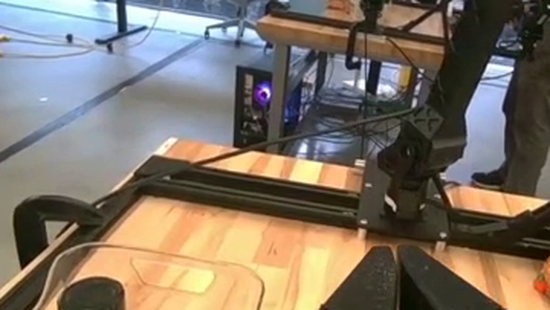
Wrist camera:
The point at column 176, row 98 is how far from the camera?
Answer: The point at column 176, row 98 sits about 349.7 centimeters away.
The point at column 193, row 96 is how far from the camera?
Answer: The point at column 193, row 96 sits about 355.7 centimeters away.
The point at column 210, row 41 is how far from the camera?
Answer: The point at column 210, row 41 sits about 488.3 centimeters away.
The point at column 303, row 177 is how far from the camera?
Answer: The point at column 303, row 177 sits about 79.2 centimeters away.
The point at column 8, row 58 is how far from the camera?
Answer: The point at column 8, row 58 sits about 394.8 centimeters away.
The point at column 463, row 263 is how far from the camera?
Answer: The point at column 463, row 263 sits about 61.2 centimeters away.
